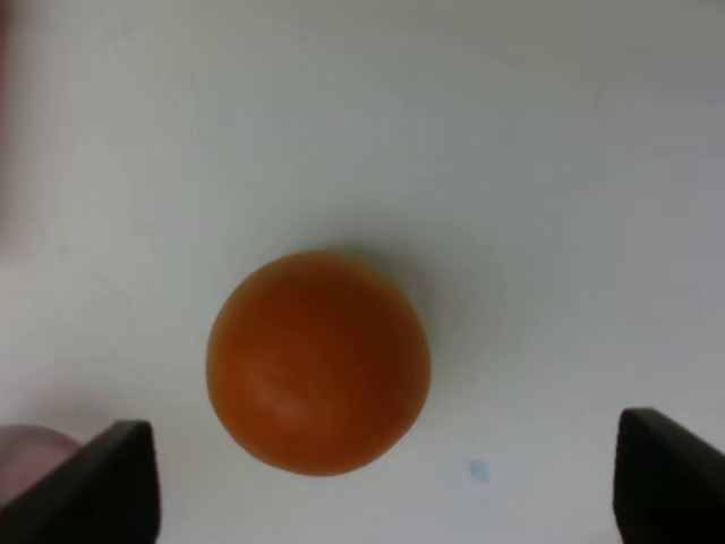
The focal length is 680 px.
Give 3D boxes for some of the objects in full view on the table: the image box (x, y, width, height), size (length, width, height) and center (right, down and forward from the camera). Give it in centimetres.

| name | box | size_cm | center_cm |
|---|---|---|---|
| orange ball | [206, 252, 224, 224] | [5.8, 5.6, 5.4] | [-1.3, 2.3, 19.8] |

